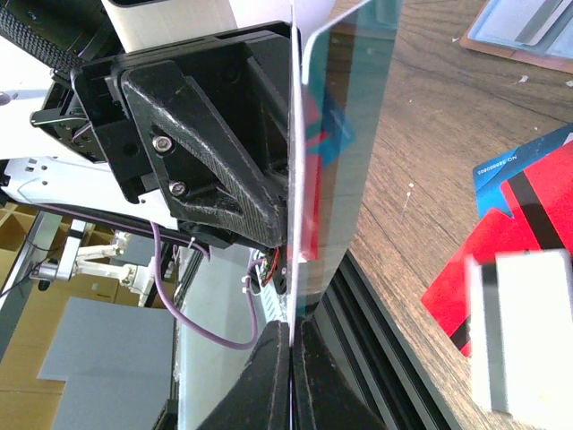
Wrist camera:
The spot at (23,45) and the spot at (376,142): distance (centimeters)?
Around 30.2 cm, point to point.
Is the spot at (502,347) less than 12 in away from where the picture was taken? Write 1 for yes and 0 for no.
1
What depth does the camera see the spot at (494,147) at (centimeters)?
24.5 cm.
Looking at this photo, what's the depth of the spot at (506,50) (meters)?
About 0.256 m.
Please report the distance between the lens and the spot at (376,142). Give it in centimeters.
I'd estimate 37.2 cm.
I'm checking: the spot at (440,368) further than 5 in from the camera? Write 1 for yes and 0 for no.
1
